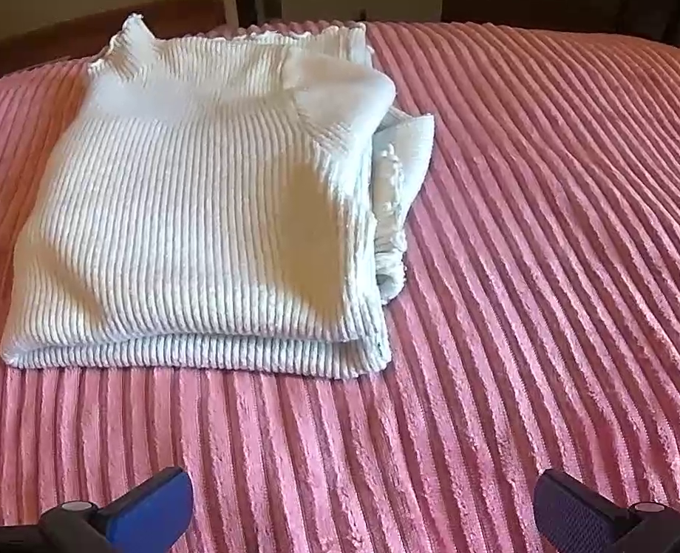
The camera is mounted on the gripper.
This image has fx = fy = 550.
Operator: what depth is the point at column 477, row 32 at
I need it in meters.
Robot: Roughly 0.432 meters from the viewpoint.
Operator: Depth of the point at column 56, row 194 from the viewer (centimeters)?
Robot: Maybe 23.2 centimeters.
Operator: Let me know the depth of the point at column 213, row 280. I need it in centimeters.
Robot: Its depth is about 21.1 centimeters.
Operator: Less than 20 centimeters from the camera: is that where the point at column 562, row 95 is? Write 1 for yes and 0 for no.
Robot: 0
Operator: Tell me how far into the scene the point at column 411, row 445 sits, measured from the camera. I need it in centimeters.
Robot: Roughly 20.7 centimeters.
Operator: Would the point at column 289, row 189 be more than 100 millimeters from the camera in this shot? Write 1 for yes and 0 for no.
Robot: 1
